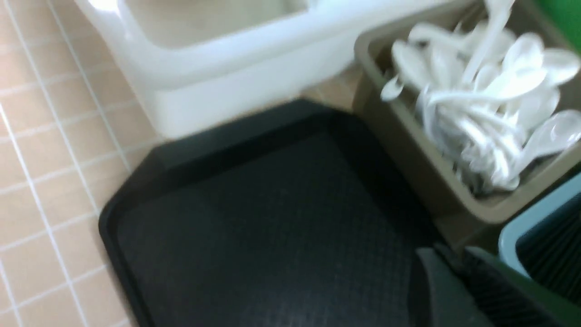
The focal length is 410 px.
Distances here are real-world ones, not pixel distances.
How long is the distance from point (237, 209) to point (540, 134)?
0.351 m

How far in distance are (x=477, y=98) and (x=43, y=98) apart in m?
0.441

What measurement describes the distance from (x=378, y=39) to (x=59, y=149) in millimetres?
335

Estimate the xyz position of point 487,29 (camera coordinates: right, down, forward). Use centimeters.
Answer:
(21.8, -16.4, 47.9)

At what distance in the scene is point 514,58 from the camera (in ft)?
1.617

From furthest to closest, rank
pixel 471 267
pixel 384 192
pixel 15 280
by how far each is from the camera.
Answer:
1. pixel 384 192
2. pixel 15 280
3. pixel 471 267

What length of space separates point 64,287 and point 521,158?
0.446 meters

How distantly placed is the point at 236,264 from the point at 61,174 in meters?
0.180

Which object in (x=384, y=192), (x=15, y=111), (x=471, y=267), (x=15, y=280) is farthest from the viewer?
(x=384, y=192)

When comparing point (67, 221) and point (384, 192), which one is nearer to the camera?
point (67, 221)

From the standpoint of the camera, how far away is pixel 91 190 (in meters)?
0.379

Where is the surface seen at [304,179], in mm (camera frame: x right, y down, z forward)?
(7, 9, 445)

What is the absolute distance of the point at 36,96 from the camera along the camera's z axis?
0.405 m

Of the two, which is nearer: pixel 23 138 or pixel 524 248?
pixel 23 138

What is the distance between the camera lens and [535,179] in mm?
427

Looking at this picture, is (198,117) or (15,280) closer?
(15,280)

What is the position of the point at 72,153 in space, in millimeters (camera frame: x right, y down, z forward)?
(-212, -17, 390)

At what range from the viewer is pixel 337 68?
0.499 m

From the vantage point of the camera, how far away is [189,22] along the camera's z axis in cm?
50.2

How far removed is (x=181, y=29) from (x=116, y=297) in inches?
12.36

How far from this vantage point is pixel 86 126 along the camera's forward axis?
40.6cm

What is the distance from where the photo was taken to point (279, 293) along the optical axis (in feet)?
1.256

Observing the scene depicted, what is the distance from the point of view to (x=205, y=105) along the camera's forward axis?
0.389 metres
